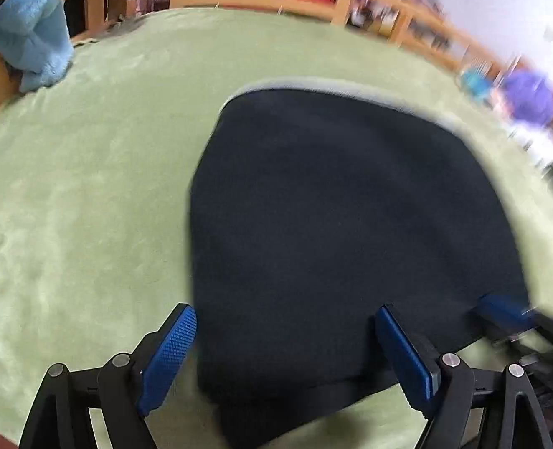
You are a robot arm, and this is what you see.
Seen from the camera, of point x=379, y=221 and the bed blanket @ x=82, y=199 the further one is the bed blanket @ x=82, y=199.
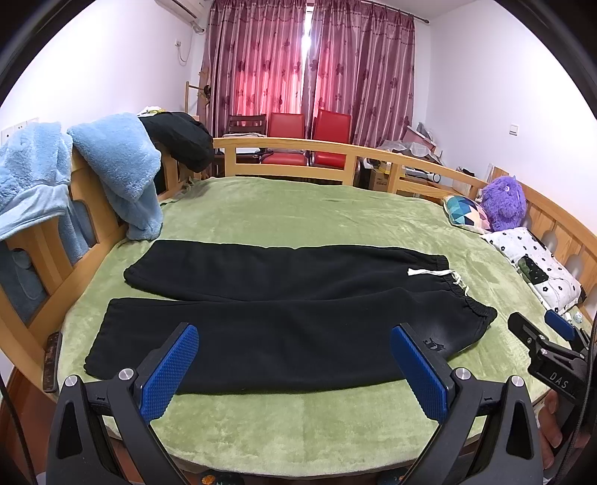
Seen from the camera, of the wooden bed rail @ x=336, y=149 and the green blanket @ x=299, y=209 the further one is the wooden bed rail.
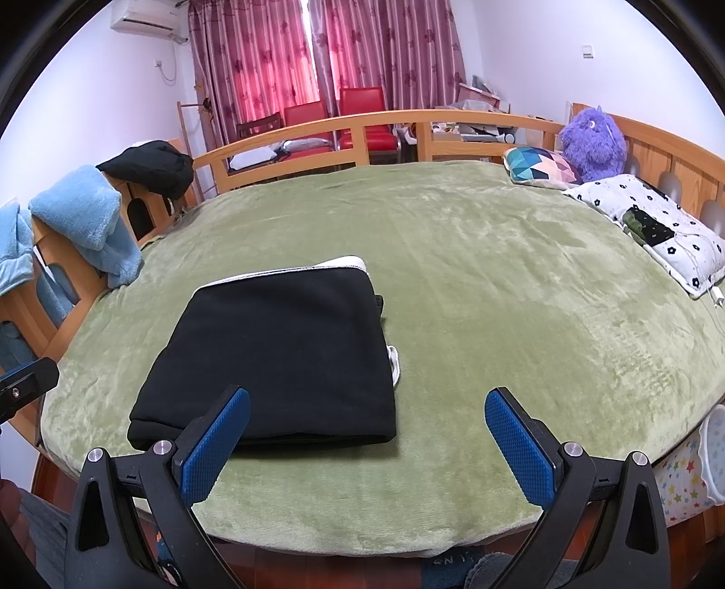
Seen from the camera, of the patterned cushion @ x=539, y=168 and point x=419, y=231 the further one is the patterned cushion @ x=539, y=168.
